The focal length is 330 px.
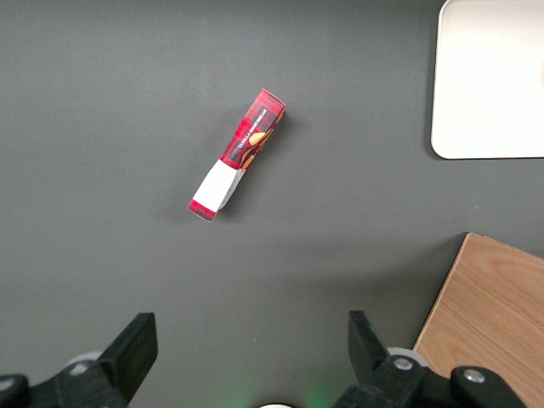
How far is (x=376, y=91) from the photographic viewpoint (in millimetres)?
565

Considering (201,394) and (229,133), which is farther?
(201,394)

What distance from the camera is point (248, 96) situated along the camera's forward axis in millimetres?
567

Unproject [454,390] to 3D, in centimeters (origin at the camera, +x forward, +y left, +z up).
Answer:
(9.4, -5.2, -5.3)

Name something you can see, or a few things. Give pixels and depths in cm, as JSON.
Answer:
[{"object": "red cookie box", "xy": [237, 155], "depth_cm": 47.9}]

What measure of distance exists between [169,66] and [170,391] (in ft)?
2.058

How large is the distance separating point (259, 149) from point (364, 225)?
0.779 ft

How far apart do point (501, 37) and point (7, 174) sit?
89.0 centimetres

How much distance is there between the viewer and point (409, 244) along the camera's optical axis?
61.4 cm

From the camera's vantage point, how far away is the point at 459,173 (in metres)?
0.591

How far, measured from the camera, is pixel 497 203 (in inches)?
23.66

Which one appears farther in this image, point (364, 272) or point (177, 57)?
point (364, 272)

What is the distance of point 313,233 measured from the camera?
0.611 meters

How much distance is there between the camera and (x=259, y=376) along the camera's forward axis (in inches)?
26.17

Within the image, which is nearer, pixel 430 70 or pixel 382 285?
pixel 430 70

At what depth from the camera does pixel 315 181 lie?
23.38 inches

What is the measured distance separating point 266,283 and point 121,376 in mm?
521

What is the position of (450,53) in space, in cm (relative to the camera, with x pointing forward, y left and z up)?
(55.3, -29.7, 26.1)
